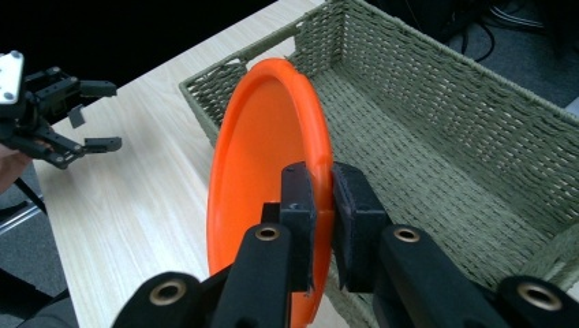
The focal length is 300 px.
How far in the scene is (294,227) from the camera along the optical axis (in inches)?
2.96

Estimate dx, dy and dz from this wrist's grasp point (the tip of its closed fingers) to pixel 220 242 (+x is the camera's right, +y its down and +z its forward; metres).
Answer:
(-0.064, 0.057, 0.127)

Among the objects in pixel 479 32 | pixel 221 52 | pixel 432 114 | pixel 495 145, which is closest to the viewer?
pixel 495 145

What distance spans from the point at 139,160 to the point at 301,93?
1.333 feet

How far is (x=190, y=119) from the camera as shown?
48.5cm

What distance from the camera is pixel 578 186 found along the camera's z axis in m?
0.294

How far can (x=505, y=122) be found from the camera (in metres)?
0.318

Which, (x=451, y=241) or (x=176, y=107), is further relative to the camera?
(x=176, y=107)

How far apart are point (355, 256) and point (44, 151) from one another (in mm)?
396

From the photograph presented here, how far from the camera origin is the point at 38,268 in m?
1.149

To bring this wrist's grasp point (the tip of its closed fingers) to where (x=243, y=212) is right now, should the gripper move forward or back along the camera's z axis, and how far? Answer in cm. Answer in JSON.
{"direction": "forward", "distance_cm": 11.1}

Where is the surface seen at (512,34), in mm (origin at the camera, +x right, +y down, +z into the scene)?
(1111, -641, 1463)

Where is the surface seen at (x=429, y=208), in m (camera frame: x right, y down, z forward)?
(0.169, 0.054, 0.356)

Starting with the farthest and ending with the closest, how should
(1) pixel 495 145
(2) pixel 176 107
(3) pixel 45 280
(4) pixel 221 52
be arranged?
(3) pixel 45 280 → (4) pixel 221 52 → (2) pixel 176 107 → (1) pixel 495 145

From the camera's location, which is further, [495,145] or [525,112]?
[495,145]

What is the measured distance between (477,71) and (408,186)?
14.8 centimetres

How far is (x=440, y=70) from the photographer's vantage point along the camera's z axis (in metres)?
0.347

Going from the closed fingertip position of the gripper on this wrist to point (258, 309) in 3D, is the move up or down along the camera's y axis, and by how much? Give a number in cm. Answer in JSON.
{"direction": "down", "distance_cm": 1.8}

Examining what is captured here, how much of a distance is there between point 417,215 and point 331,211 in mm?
301

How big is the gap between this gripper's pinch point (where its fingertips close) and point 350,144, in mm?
316

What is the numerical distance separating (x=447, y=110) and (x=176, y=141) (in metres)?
0.388

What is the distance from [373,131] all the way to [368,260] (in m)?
0.367

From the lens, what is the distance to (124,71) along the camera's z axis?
80.9cm

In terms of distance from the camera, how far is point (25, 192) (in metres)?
0.466

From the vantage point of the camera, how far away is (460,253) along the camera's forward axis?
0.327 meters

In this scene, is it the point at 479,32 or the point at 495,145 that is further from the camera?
the point at 479,32

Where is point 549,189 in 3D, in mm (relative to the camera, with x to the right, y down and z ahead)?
(283, 28, 320)
